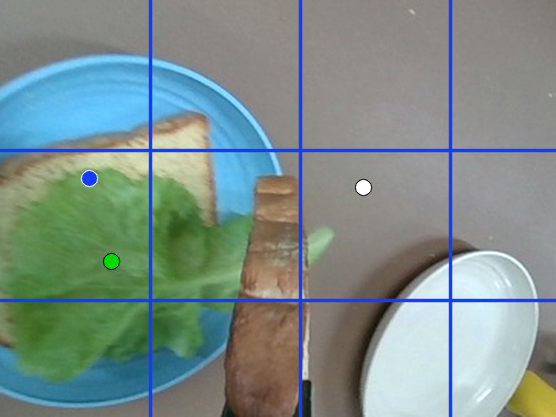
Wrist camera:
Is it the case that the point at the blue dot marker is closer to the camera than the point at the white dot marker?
Yes

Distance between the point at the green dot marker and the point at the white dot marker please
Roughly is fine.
19 cm

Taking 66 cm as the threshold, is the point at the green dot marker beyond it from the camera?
No

